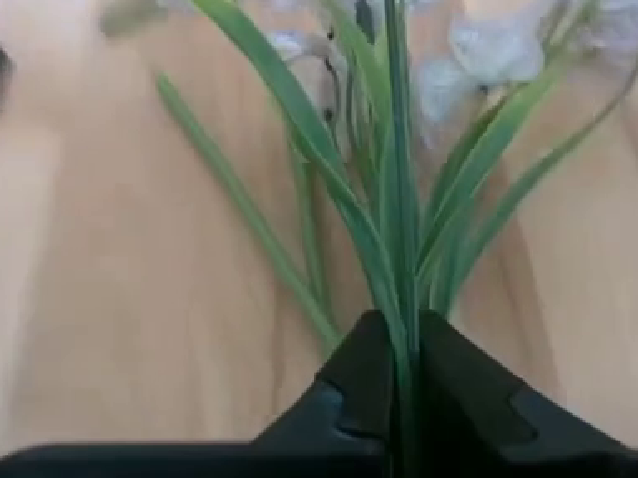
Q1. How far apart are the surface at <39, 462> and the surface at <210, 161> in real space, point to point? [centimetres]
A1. About 13.9 cm

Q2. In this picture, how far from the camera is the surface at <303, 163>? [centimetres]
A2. About 16.5 cm

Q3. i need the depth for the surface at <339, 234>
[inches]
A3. About 6.0 in

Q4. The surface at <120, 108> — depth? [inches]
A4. About 7.1 in

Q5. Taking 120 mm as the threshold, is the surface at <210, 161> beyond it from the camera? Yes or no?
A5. Yes

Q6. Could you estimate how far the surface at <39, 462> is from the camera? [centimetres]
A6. About 3.5 cm

